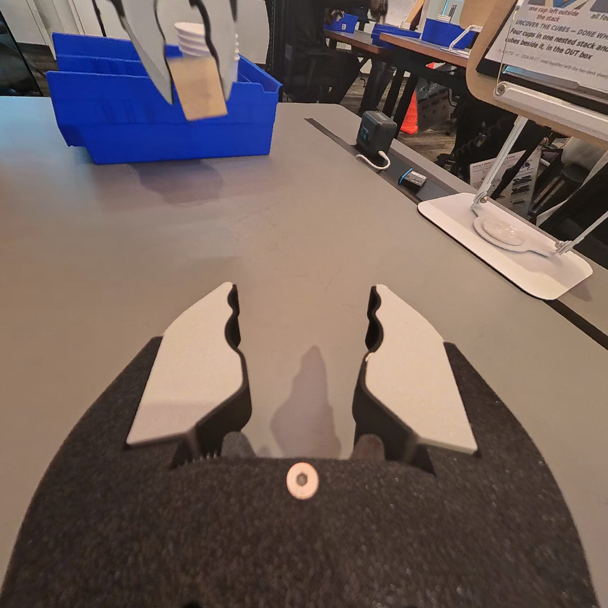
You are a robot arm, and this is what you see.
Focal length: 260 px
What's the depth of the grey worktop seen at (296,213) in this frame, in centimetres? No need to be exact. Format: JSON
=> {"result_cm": 36}
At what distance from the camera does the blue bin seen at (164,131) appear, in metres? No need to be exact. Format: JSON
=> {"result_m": 0.36}
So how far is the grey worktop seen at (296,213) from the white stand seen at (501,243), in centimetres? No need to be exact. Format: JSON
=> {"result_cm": 30}
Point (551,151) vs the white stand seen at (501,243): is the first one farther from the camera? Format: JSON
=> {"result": true}
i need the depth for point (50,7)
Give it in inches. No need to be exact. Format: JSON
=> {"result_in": 109}
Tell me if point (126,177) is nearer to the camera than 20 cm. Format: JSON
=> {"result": false}
